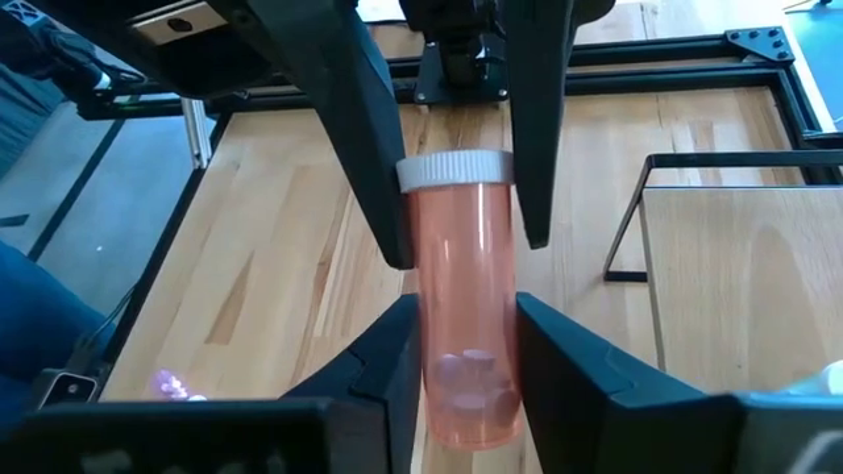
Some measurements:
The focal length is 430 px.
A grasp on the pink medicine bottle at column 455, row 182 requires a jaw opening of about 0.9 inches.
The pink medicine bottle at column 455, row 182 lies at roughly 3.7 inches from the camera.
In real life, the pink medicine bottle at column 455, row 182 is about 2.6 inches long.
